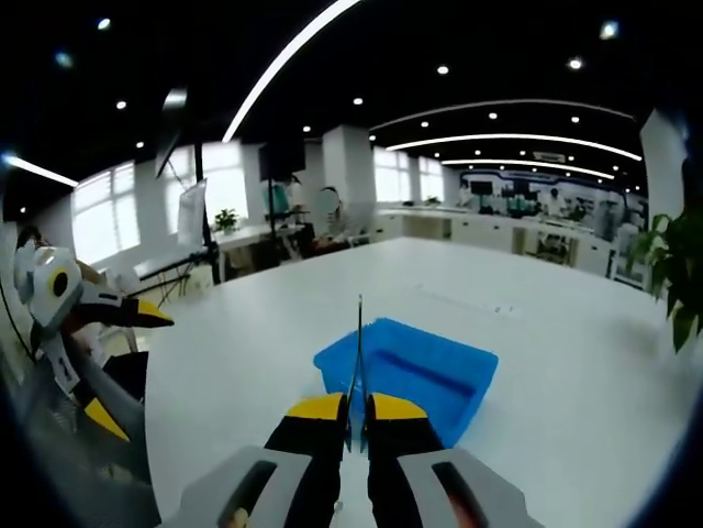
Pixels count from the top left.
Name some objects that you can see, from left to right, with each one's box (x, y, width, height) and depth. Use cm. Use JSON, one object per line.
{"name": "green potted plant", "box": [214, 209, 23, 25], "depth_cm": 274.1}
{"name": "black monitor", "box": [258, 139, 47, 43], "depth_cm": 166.4}
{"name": "blue plastic tray", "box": [313, 318, 185, 130], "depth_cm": 24.4}
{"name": "black monitor", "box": [470, 182, 23, 13], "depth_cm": 456.9}
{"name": "black monitor", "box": [513, 179, 18, 17], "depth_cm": 389.0}

